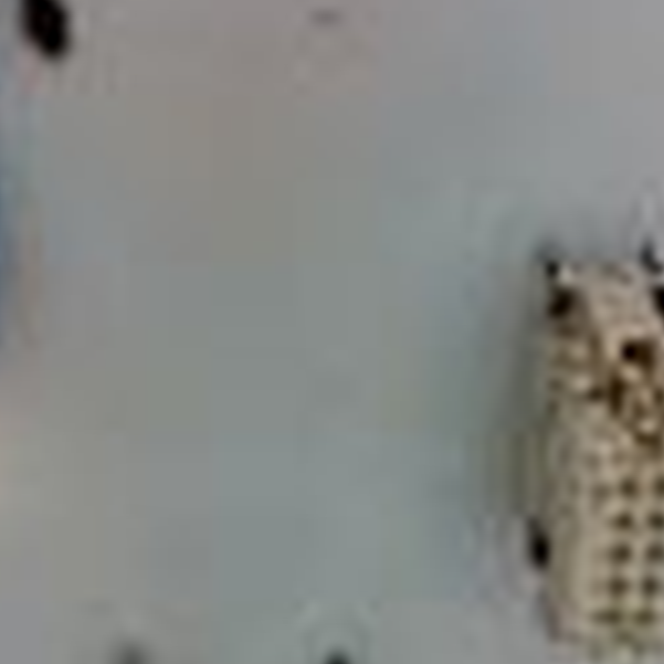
depth to the spot at pixel (79,405): 27.8 cm
the spot at pixel (363,426) camera depth: 26.7 cm
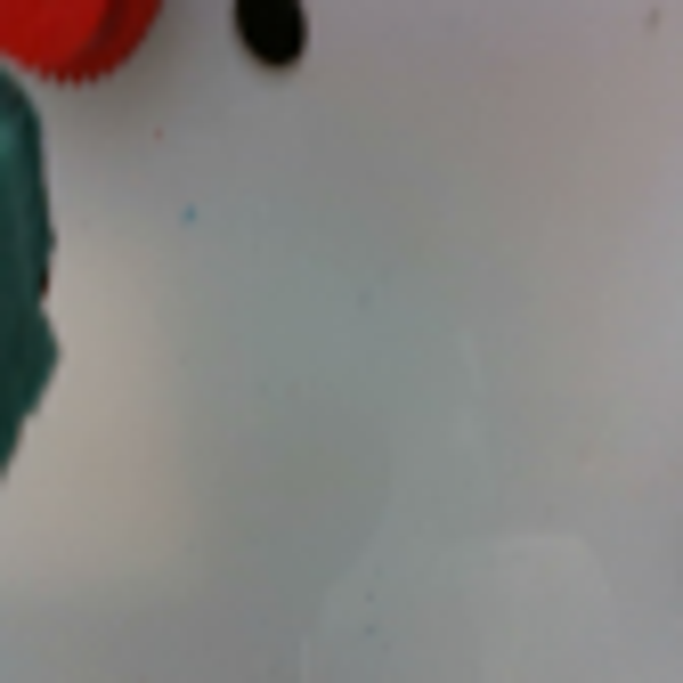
depth to the spot at pixel (353,4): 22.8 cm
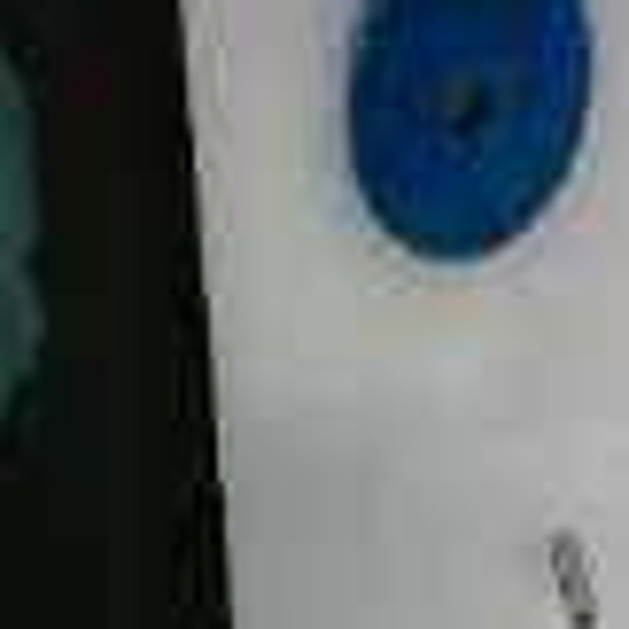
depth to the spot at pixel (376,570): 34.7 cm
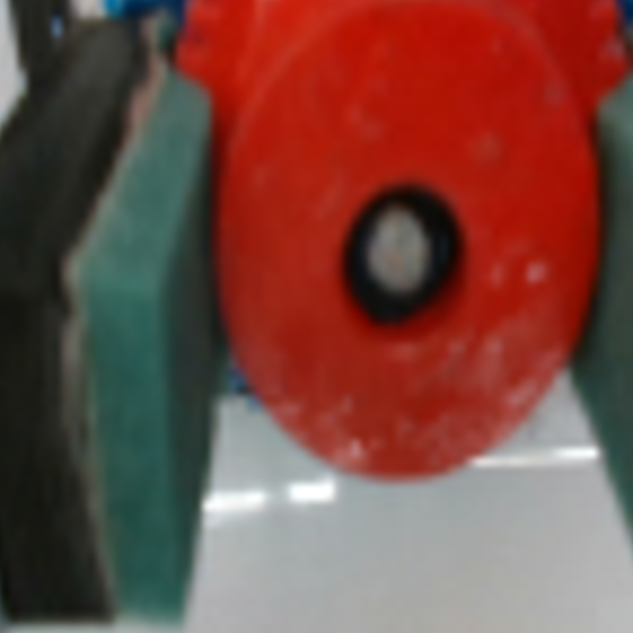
depth to the spot at pixel (250,487): 29.5 cm
